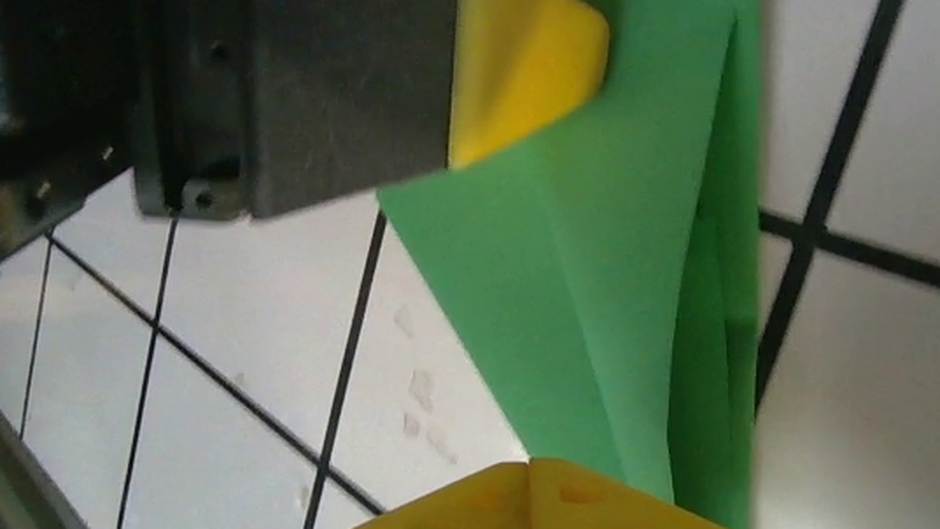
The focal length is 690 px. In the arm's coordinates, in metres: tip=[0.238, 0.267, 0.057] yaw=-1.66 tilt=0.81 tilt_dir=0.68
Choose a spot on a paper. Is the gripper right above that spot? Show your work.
Paper: pixel (601, 305)
Spot straight below the gripper: (669, 441)
Offset right in the image: about -0.012 m
Offset up in the image: about 0.026 m
Image right, in the arm's axes = (cos(yaw), sin(yaw)) = (cos(-1.66), sin(-1.66)) = (-0.089, -0.996)
Image up, in the arm's axes = (-sin(yaw), cos(yaw)) = (0.996, -0.089)
Move = offset right * image right + offset up * image up = -0.012 * (-0.089, -0.996) + 0.026 * (0.996, -0.089) = (0.027, 0.010) m
Goal = tip + move = (0.238, 0.267) + (0.027, 0.010) = (0.265, 0.277) m
Distance to move = sqrt(0.027^2 + 0.010^2) = 0.029 m
Lined up (within 0.02 m)? 0.029 >= 0.02, so no
